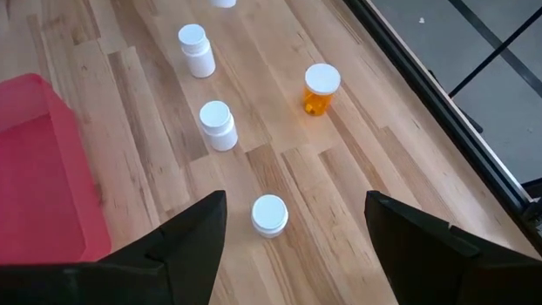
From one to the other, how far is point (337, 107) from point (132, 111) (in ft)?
0.984

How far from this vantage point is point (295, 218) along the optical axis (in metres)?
0.357

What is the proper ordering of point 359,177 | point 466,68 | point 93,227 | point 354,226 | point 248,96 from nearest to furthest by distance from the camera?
point 93,227 < point 354,226 < point 359,177 < point 248,96 < point 466,68

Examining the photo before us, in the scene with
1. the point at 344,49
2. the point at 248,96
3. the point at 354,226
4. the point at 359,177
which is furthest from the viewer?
the point at 344,49

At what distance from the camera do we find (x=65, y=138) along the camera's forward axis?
344 millimetres

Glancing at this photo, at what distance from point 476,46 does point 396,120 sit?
1600 mm

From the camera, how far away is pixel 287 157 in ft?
1.273

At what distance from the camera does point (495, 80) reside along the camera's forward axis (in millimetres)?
1473

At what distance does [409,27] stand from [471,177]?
1536 millimetres

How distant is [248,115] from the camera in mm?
412

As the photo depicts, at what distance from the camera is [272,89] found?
42.9 centimetres

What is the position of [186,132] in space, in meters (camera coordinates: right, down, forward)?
(-0.118, -0.028, 0.401)

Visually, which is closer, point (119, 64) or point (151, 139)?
point (151, 139)

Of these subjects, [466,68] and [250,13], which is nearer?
[250,13]

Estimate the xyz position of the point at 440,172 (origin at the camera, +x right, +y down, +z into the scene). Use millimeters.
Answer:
(230, 27, 380)

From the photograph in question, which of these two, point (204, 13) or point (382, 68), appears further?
point (204, 13)

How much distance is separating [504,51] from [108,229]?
2.032 metres

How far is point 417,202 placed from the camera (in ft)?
1.196

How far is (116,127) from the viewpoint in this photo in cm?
40.3

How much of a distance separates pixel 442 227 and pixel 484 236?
0.363 m

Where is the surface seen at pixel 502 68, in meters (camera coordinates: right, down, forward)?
(1.252, -0.455, 1.504)

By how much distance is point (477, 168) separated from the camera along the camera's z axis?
378mm

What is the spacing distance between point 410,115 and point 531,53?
5.761 feet
